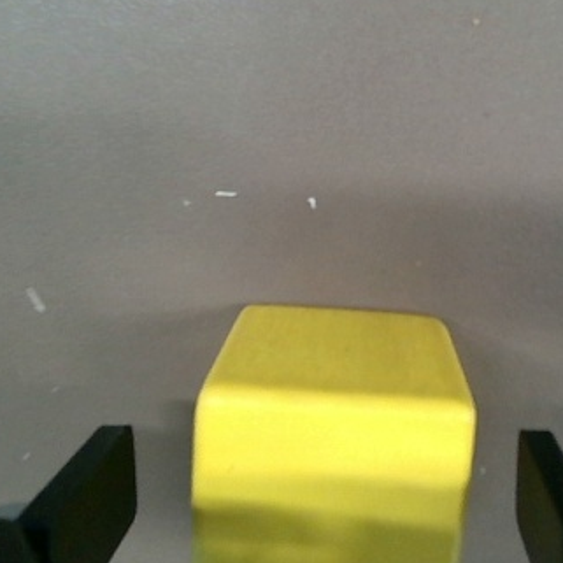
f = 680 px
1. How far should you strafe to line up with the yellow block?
right 0.1 inches
